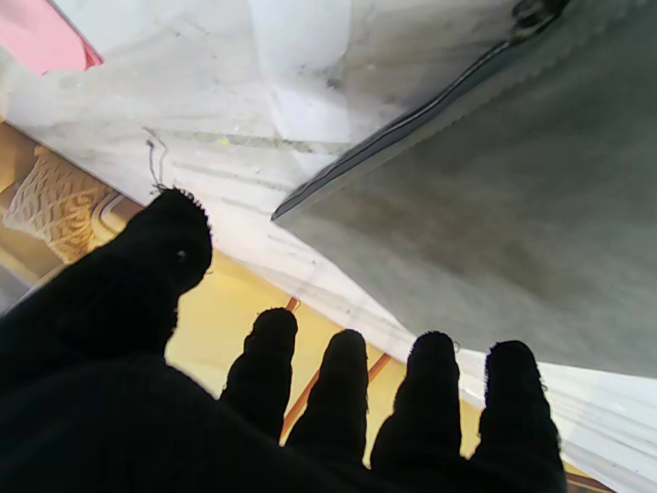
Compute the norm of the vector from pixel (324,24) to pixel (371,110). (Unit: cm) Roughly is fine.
4 cm
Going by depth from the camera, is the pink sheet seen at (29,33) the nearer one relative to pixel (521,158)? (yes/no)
No
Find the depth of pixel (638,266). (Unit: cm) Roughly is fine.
14 cm
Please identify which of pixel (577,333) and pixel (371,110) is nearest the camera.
Pixel (371,110)
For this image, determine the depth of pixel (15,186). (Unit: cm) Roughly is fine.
64 cm
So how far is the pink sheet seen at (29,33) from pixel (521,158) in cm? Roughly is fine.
38 cm
